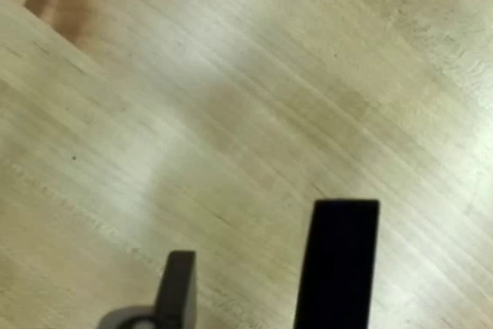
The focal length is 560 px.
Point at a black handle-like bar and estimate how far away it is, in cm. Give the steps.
Position in the image: (334, 296)
Edges: (298, 298), (370, 306)
Size in the image = sqrt((370 - 298)**2 + (306 - 298)**2) = 72 px
Real size ~ 1.9 cm
Depth = focal length * real size / size in the image = 560 * 1.9 / 72 = 14.8 cm
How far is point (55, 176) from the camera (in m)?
0.22
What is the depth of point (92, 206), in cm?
22.3
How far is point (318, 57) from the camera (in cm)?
21.5
